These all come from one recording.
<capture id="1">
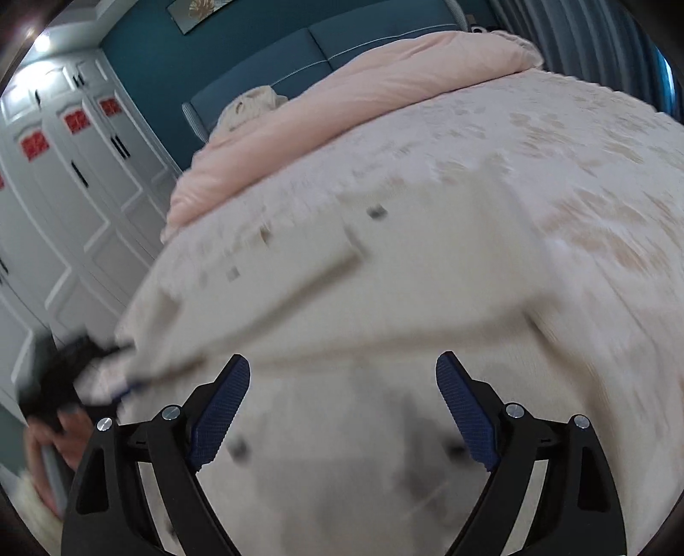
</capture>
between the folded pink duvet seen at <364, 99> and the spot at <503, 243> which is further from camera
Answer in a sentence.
The folded pink duvet seen at <364, 99> is the farther one.
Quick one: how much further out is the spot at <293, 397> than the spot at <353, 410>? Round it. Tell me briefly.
by 3 cm
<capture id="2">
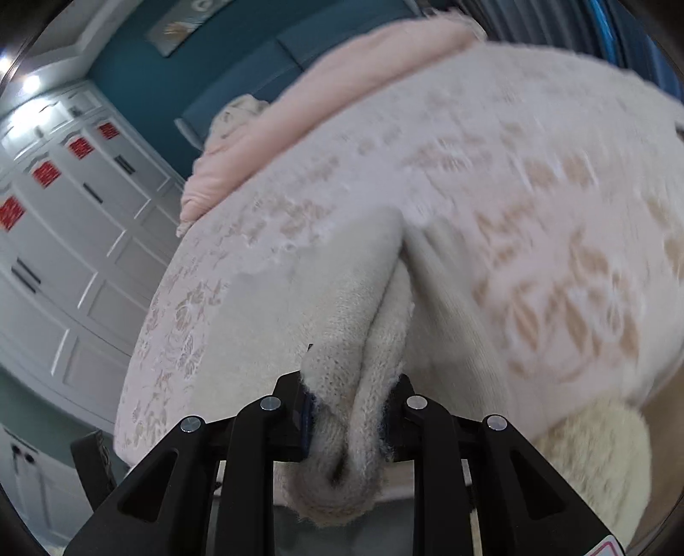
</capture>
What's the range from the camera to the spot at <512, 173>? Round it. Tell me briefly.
Estimated at 24 cm.
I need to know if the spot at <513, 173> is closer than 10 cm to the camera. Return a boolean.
False
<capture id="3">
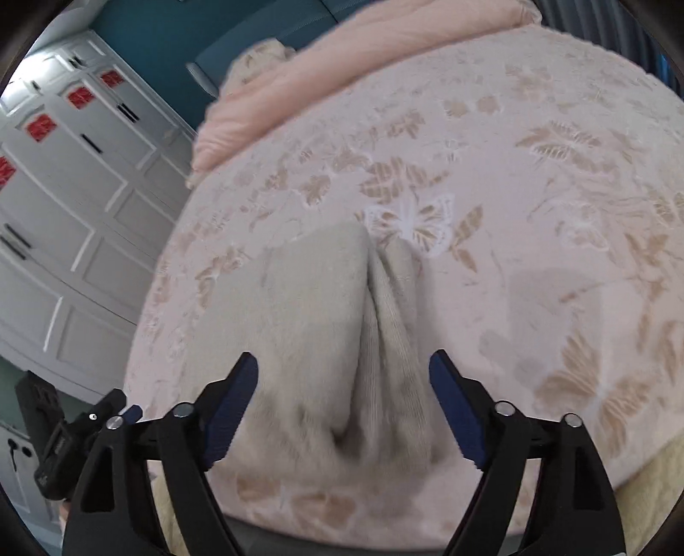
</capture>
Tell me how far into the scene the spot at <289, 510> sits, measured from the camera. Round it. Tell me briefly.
Maybe 18 cm.
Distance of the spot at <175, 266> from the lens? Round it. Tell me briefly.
The camera is 58 cm from the spot at <175, 266>.
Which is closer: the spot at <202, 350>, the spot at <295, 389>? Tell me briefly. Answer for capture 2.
The spot at <295, 389> is closer.
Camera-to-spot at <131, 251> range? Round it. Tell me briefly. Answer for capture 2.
Depth: 127 cm.
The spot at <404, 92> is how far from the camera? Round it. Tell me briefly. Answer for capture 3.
Roughly 48 cm from the viewpoint.
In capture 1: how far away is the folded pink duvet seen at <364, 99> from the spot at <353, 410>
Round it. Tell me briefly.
Around 83 cm, point to point.
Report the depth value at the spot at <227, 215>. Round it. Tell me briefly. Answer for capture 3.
55 cm from the camera.
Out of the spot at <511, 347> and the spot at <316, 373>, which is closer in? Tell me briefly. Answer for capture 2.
The spot at <316, 373> is the nearer one.
